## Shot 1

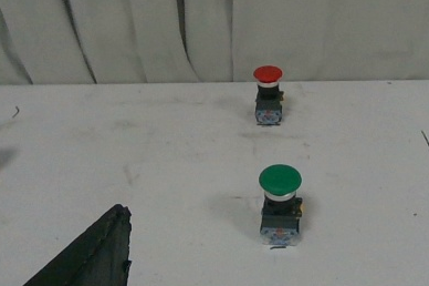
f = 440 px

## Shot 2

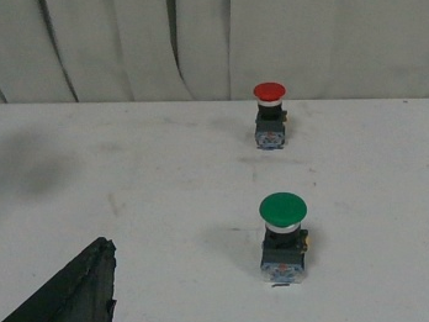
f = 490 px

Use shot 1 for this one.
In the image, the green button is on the right.
